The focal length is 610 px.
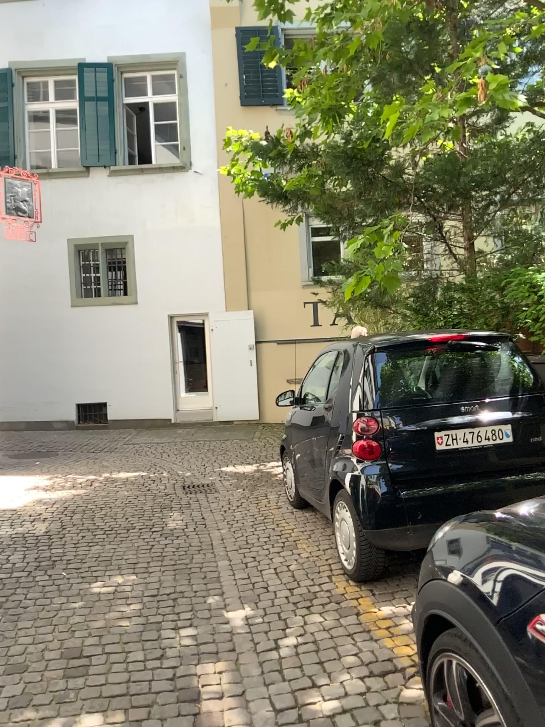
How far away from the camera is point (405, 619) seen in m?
3.17

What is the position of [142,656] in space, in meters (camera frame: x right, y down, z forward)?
(-0.64, 1.44, 2.95)

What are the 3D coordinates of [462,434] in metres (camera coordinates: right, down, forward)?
(1.15, 0.44, 3.67)

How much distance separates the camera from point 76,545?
184 inches

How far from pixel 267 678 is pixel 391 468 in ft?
4.47

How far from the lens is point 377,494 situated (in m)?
3.50

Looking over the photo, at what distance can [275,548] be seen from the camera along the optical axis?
4.51 meters

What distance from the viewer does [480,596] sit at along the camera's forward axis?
5.53ft

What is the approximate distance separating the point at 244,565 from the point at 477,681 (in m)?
2.70

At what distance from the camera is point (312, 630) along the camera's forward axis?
3.13 metres

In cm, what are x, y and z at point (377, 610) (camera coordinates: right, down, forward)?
(57, 136, 331)

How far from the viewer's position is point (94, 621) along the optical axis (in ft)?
10.9

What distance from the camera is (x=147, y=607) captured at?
139 inches

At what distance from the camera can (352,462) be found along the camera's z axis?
12.4ft
